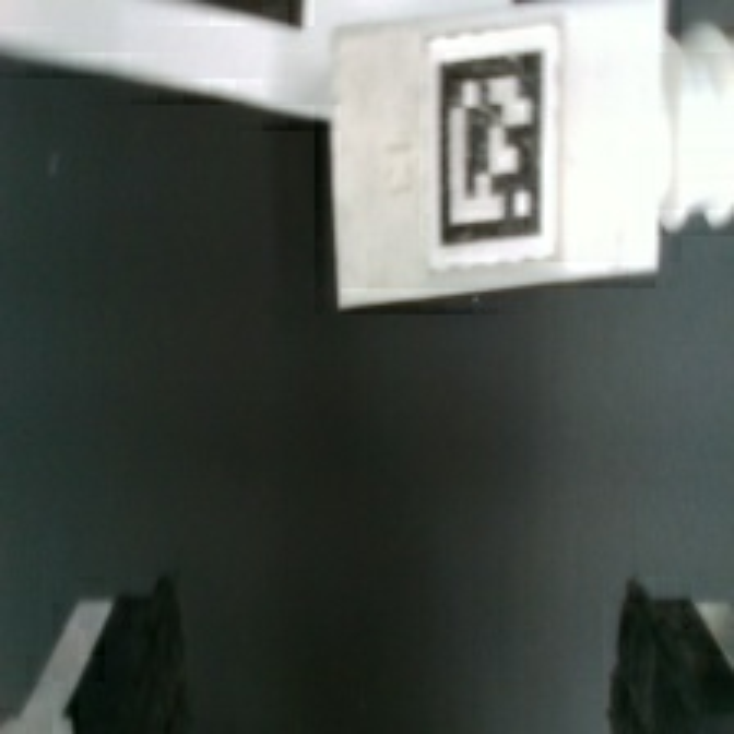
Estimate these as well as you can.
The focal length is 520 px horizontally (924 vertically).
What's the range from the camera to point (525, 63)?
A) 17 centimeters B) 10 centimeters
B
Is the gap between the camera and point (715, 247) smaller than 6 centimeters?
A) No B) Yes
A
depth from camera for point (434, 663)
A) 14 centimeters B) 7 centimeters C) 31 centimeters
A
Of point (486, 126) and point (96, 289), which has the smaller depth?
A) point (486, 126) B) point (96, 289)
A
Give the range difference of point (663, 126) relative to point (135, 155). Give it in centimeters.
-3 centimeters.
